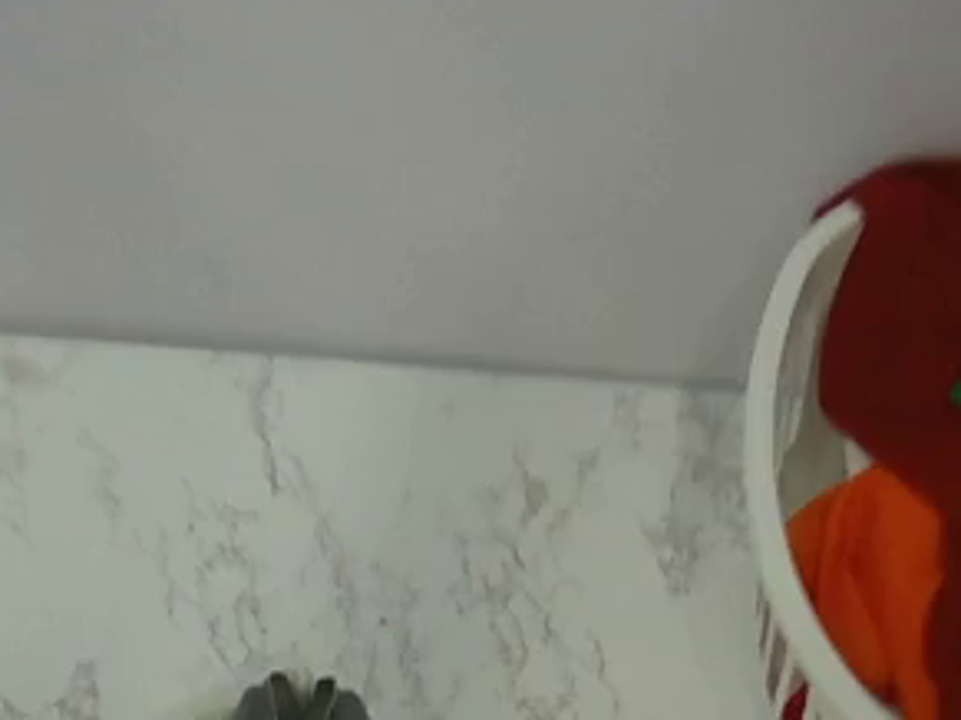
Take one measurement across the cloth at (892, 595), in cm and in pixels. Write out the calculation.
Real size ≈ 8.8 cm
Endpoints: (839, 488), (933, 677)
Apparent size = √((933 − 839)² + (677 − 488)²) = 211 px
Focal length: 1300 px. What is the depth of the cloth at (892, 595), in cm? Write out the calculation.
Depth = focal length × real size ÷ apparent size = 1300 × 8.8 ÷ 211 = 54.2 cm
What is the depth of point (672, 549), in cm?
67.2
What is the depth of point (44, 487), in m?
0.755
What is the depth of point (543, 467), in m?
0.711
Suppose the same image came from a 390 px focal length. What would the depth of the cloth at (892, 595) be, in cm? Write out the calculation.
Depth = focal length × real size ÷ apparent size = 390 × 8.8 ÷ 211 = 16.3 cm
